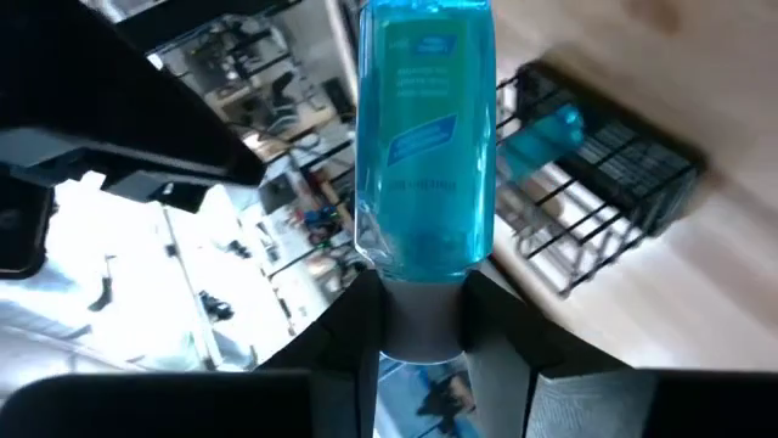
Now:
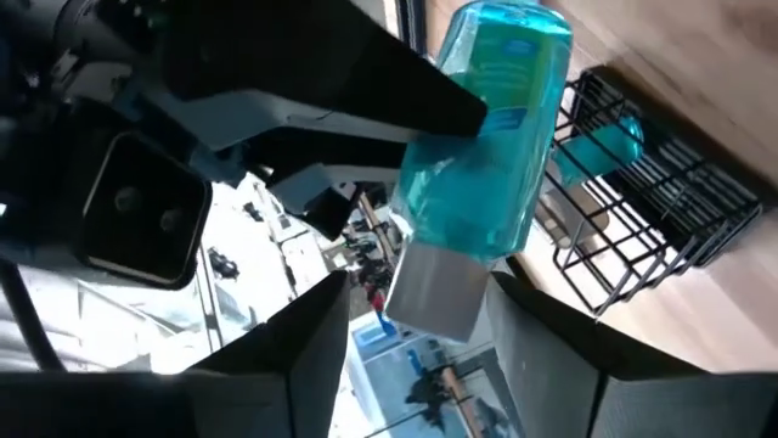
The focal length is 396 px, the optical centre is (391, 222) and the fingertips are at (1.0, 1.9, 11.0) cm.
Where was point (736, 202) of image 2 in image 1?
[672, 170]
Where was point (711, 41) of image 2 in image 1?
[621, 28]
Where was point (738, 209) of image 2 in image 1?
[674, 177]
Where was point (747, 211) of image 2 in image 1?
[682, 177]
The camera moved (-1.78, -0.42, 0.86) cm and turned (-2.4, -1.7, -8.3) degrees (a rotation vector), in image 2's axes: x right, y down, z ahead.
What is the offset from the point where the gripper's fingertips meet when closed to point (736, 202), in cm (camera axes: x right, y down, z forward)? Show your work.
Match in image 1: (672, 170)
Lens distortion: small
With the camera's turn undone = (672, 170) rotated by (2.4, 1.7, 8.3) degrees = (697, 195)
Shift in x = 697 - 736 = -39 px
Pixels from centre = 697 - 391 = 306 px
Depth = (focal length * move right - pixels from centre * move ahead) / shift = (396 * (-1.78) - 306 * 0.86) / (-39) = (-704.88 - 263.16) / (-39) = -968.04 / (-39) = 24.8 cm
Right of the camera ≈ 21.9 cm
Down from the camera ≈ -1.3 cm
Offset = (right, down, depth) - fingertips = (21.9, -1.3, 24.8) - (1.0, 1.9, 11.0) = (20.9, -3.2, 13.8) cm
Would closing now pinch that exact spot? no
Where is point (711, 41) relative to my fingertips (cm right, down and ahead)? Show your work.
Match in image 1: (621, 28)
Lens distortion: small
With the camera's turn undone = (621, 28) rotated by (2.4, 1.7, 8.3) degrees = (670, 41)
Shift in x = 670 - 711 = -41 px
Pixels from centre = 670 - 391 = 279 px
Depth = (focal length * move right - pixels from centre * move ahead) / shift = (396 * (-1.78) - 279 * 0.86) / (-41) = (-704.88 - 239.94) / (-41) = -944.82 / (-41) = 23.0 cm
Right of the camera ≈ 18.9 cm
Down from the camera ≈ -10.7 cm
Offset = (right, down, depth) - fingertips = (18.9, -10.7, 23.0) - (1.0, 1.9, 11.0) = (17.9, -12.6, 12.0) cm
Would closing now pinch that exact spot? no
